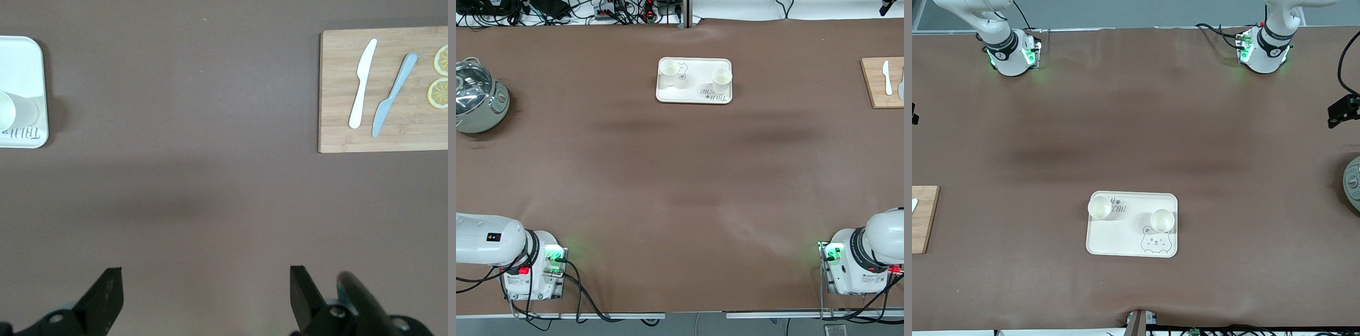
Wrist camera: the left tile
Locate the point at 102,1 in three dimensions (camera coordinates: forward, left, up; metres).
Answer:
(0.551, 0.238, 0.326)

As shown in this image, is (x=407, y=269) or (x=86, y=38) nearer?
(x=86, y=38)

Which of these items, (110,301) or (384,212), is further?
(384,212)

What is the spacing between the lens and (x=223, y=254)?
0.638 metres

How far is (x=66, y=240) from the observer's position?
0.636m

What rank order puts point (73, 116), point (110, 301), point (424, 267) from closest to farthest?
point (110, 301)
point (73, 116)
point (424, 267)

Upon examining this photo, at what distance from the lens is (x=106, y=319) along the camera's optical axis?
5.09 inches

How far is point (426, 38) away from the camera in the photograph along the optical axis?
54.7 cm

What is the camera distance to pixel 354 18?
1.810 feet

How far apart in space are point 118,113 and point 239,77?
260 millimetres

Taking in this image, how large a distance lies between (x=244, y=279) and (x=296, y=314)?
1.804 feet

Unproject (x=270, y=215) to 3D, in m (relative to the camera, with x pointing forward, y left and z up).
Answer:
(0.621, -0.102, -0.104)

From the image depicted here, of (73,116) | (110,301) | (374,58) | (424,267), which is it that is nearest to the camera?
(110,301)

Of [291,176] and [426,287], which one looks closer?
[291,176]

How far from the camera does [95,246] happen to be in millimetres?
638

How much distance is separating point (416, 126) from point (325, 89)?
0.671 ft

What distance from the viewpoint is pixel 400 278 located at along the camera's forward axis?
2.111 ft

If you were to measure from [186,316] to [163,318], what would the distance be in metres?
0.054

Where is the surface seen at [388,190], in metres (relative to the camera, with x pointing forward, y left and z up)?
(0.609, -0.355, -0.049)

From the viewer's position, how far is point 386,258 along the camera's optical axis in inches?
25.03

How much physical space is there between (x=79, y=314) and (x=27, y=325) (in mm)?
761

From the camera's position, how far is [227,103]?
1.910 feet

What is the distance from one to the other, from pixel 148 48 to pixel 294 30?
0.292 meters
